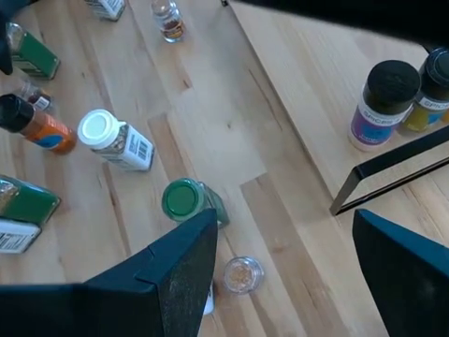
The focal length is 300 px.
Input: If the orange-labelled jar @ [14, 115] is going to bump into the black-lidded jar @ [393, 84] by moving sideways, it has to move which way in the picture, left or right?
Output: Right
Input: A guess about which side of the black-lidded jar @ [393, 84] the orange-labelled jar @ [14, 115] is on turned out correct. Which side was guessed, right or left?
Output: Left
